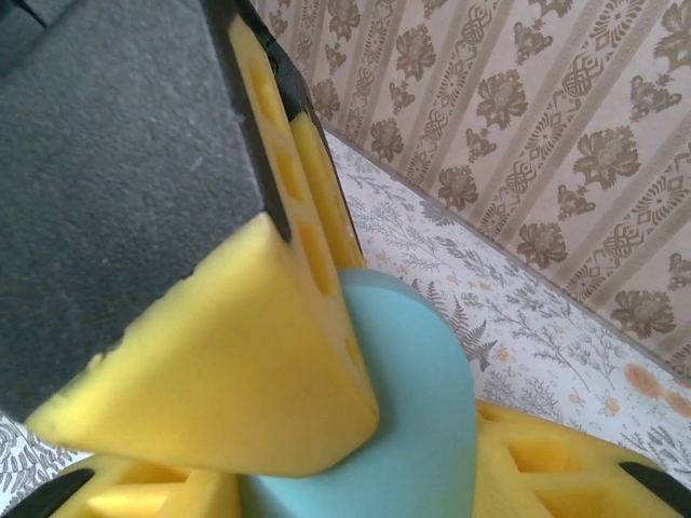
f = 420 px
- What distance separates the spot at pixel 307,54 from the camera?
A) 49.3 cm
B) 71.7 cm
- B
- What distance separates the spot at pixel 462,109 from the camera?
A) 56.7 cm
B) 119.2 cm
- A
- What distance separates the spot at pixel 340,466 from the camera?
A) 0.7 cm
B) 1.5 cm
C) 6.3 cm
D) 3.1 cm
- C
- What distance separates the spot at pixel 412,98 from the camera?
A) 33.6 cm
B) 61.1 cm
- B
